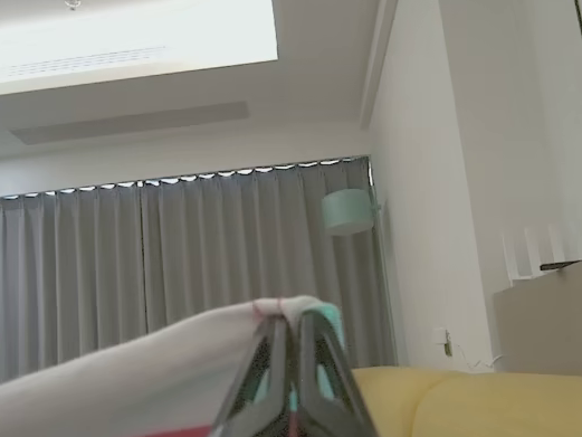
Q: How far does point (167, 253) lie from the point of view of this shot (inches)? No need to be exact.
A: It's roughly 145 inches from the lens.
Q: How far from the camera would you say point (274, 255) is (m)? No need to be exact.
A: Maybe 3.65 meters.
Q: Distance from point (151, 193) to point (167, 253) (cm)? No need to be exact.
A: Around 43 centimeters, point to point.
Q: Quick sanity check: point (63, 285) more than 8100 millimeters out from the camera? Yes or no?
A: no
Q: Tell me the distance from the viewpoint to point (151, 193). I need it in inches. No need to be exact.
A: Depth: 149 inches.
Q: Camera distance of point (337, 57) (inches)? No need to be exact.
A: Somewhere near 122 inches.
